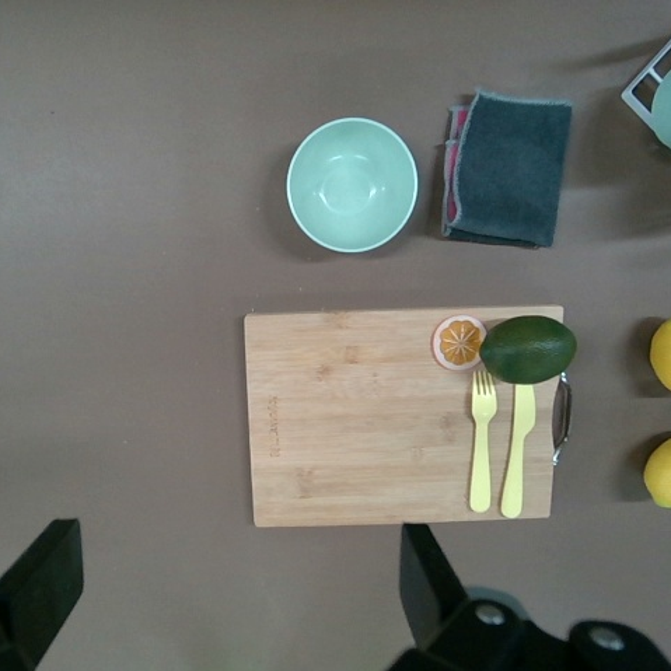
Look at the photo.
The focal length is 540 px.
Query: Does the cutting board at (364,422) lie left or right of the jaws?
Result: Confirmed: right.
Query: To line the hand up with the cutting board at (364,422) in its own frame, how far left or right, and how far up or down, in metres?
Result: It's 0.10 m to the right and 0.08 m down in the gripper's frame.
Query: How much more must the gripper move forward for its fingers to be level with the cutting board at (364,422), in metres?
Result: 0.41 m from the fingertips.
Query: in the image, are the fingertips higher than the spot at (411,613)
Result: Yes.
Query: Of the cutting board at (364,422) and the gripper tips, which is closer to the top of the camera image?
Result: The cutting board at (364,422) is nearer the top of the camera image than the gripper tips.
